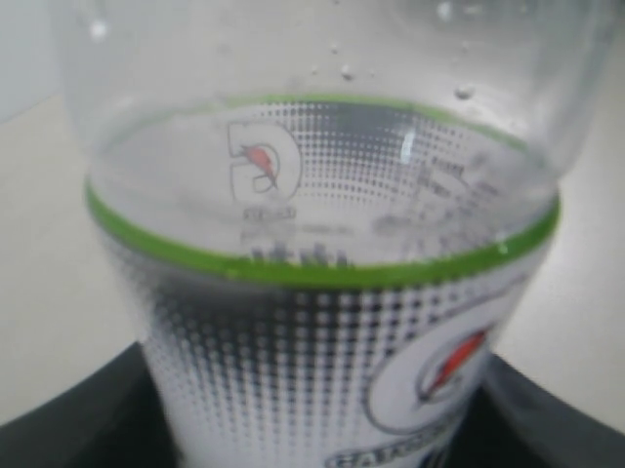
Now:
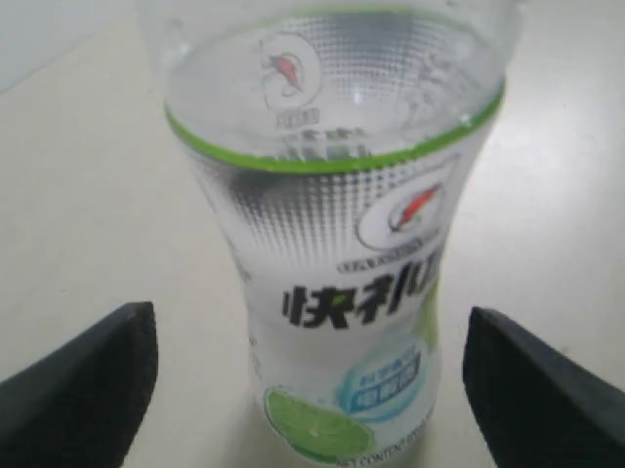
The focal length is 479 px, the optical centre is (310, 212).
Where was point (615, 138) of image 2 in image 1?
out of view
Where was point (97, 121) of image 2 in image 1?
[60, 182]
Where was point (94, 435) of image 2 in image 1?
on the gripper
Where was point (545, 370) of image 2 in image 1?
on the gripper
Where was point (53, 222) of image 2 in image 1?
out of view
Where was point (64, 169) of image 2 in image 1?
[13, 238]
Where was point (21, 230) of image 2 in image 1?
out of view
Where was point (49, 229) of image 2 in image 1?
out of view
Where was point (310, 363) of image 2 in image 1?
out of view
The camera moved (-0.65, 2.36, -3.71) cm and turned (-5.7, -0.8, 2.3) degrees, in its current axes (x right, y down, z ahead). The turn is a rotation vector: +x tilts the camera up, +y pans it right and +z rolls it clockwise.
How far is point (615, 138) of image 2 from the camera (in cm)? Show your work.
Same point in image 1: out of view, so can't triangulate
Depth by eye ≈ 28.2 cm
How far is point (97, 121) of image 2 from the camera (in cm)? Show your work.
Same point in image 1: (60, 182)
Lens distortion: small
With the camera's turn undone = (60, 182) rotated by (5.7, 0.8, -2.3) degrees = (64, 144)
Parallax in x = 64 − 97 = -33 px
Pixels from centre = 64 − 310 = -246 px
Depth = (focal length × move right − pixels from centre × move ahead) ÷ parallax = (479 × (-0.65) − (-246) × (-3.71)) ÷ (-33) = (-311.35 − 912.66) ÷ (-33) = -1224.01 ÷ (-33) = 37.1 cm
